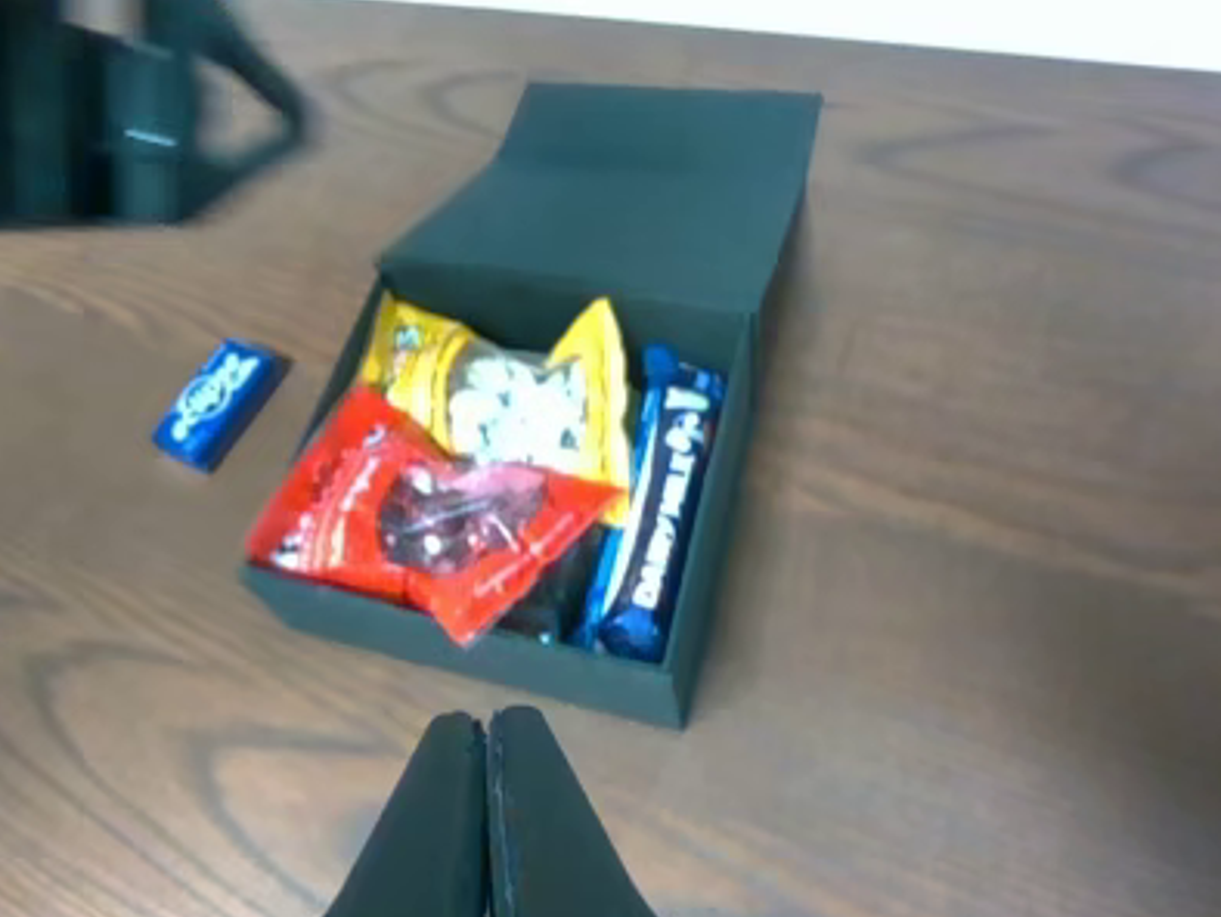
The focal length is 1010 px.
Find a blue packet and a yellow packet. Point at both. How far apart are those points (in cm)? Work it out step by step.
Blue packet: at (636, 590), depth ≈ 44.4 cm
Yellow packet: at (512, 407), depth ≈ 49.6 cm
Offset across the image ≈ 9.7 cm
Depth offset = 49.6 - 44.4 = 5.2 cm
Total distance = √(offset across the image² + depth offset²) = √(9.7² + 5.2²) = 11.0 cm
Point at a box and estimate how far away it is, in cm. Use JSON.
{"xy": [627, 206], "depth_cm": 58.9}
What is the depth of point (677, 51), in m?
0.699
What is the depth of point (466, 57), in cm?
74.7
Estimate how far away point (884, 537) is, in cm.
47.8
